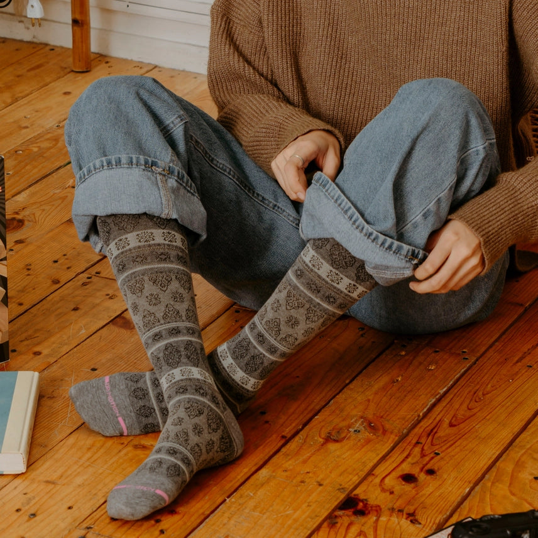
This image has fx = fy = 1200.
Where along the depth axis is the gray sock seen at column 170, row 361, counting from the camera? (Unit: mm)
The z-distance from the camera to the gray sock seen at column 170, row 361 is 1475 millimeters.
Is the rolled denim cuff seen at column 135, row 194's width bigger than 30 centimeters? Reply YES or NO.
NO
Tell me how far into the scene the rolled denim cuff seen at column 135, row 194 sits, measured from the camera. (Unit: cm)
The range from the camera to the rolled denim cuff seen at column 135, row 194 is 148.6 centimeters.
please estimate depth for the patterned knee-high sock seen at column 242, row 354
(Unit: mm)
Measured from the camera, the patterned knee-high sock seen at column 242, row 354 is 1555 millimeters away.
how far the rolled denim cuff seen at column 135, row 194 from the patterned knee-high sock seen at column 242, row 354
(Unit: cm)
A string stretched from the rolled denim cuff seen at column 135, row 194 to the patterned knee-high sock seen at column 242, row 354 would measure 25.1 centimeters.
